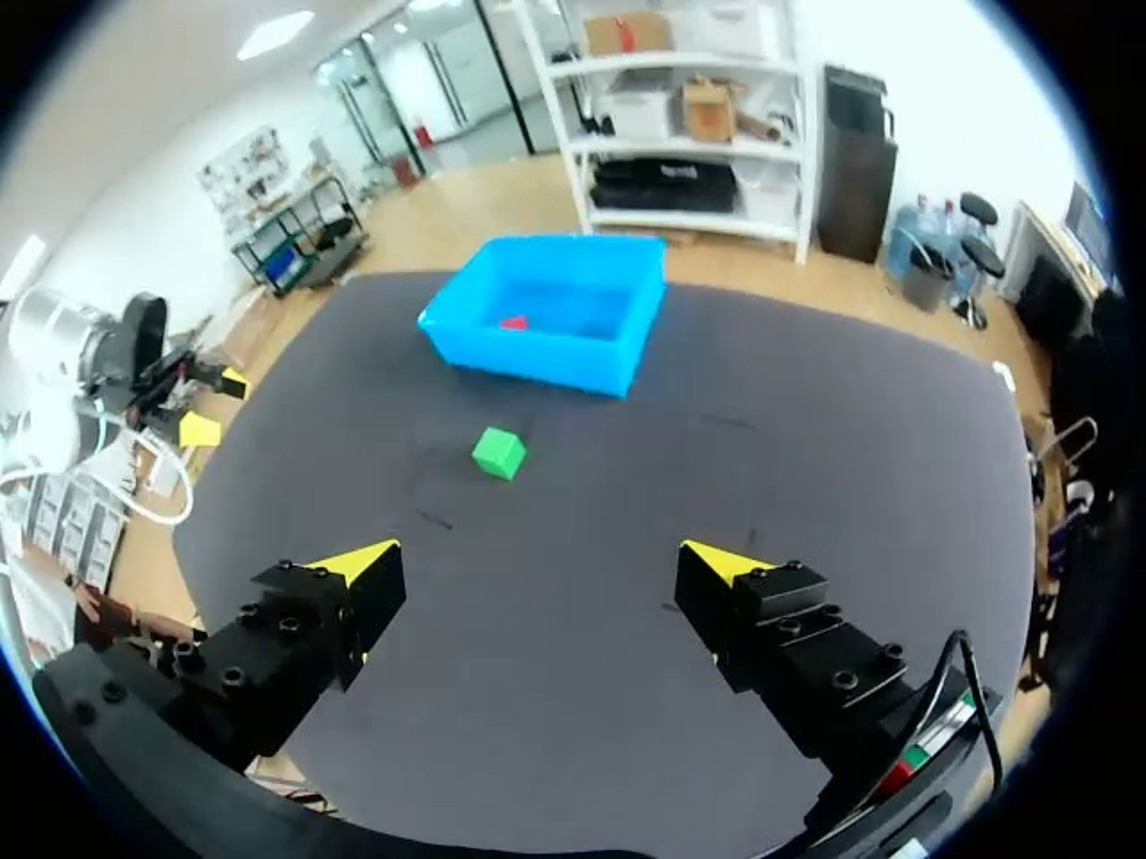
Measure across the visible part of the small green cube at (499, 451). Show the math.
Actual size ≈ 4.3 cm
Edges: (476, 440), (521, 463)
Apparent size = √((521 - 476)² + (463 - 440)²) = 51 px
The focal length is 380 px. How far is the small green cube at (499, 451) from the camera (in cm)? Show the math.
Distance = focal length · actual size / apparent size = 380 · 4.3 / 51 = 32.0 cm
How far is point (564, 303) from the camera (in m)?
0.439
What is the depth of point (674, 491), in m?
0.284
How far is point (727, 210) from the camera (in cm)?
145.3
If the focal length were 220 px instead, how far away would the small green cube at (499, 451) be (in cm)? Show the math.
Distance = focal length · actual size / apparent size = 220 · 4.3 / 51 = 18.5 cm
